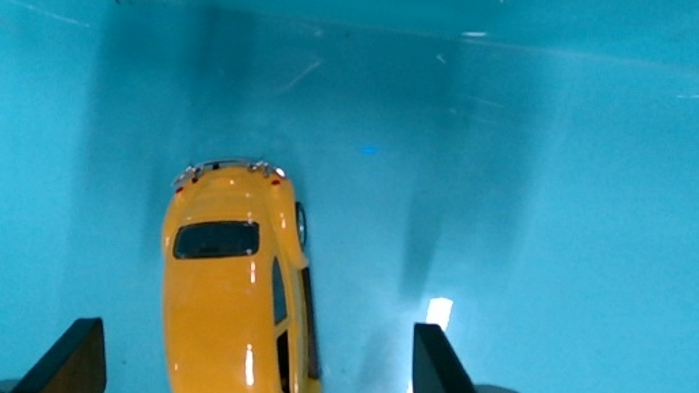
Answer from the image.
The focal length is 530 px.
Prompt: what sideways move puts the gripper in line with the yellow beetle car located at (x=238, y=325)? In cm, please.
Response: left 0.6 cm

Prompt: Guess how far the yellow beetle car located at (x=238, y=325) is from the lens. In cm, please.
Response: 14.8 cm

Prompt: Up or down from the gripper's aim in the wrist cam: how far to the yellow beetle car located at (x=238, y=325)? In cm, please.
Response: up 1.0 cm

